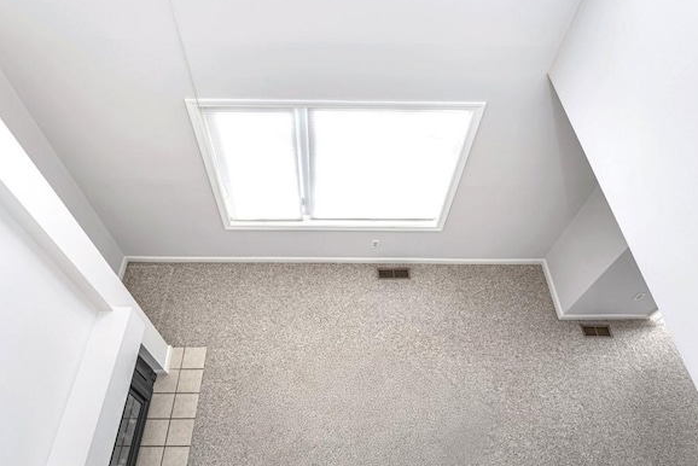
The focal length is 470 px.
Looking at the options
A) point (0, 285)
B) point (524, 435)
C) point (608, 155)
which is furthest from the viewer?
point (524, 435)

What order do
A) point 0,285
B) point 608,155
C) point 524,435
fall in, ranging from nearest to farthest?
point 0,285
point 608,155
point 524,435

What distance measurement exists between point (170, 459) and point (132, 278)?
4.21 ft

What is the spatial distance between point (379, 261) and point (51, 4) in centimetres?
238

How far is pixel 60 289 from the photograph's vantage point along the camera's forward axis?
5.92 ft

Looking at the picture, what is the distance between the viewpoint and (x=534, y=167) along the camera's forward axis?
2.72 m

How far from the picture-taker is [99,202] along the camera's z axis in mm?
2878

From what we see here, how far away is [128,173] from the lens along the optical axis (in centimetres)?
270

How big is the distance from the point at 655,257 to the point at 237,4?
1827mm

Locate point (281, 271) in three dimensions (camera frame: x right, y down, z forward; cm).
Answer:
(-48, 27, 338)

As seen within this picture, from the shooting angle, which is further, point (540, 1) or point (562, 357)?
point (562, 357)

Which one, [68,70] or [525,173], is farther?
[525,173]

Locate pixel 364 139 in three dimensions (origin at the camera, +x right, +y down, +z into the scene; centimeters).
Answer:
(8, -52, 263)

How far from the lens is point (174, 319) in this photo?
313 centimetres

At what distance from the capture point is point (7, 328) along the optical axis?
1.53 metres

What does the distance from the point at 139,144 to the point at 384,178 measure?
1.40m

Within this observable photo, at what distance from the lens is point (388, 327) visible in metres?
3.14

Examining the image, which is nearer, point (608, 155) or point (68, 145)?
point (608, 155)

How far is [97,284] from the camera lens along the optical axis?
1.95m

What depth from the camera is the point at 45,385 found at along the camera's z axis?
5.62 feet

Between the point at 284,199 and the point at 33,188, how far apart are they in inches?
61.1

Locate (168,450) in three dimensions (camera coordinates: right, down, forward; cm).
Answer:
(-100, 121, 263)

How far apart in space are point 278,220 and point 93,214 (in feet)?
3.75
